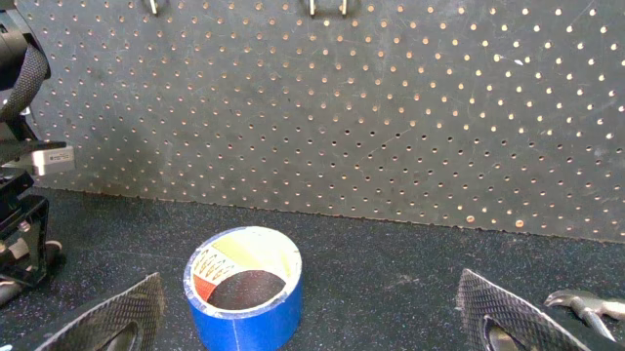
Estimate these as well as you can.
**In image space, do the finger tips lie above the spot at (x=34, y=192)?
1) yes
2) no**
2) no

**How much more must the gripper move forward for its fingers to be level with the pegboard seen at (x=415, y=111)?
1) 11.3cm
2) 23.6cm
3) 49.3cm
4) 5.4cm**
2) 23.6cm

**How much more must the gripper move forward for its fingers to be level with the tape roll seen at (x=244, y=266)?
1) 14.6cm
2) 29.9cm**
1) 14.6cm

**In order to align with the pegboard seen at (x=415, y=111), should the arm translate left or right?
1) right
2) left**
1) right

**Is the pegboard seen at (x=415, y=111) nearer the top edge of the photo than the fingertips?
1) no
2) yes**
2) yes

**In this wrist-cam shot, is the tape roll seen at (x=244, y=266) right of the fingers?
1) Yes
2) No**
2) No

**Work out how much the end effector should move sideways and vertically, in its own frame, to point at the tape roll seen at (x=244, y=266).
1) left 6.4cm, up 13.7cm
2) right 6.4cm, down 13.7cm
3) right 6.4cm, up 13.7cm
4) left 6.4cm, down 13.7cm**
4) left 6.4cm, down 13.7cm

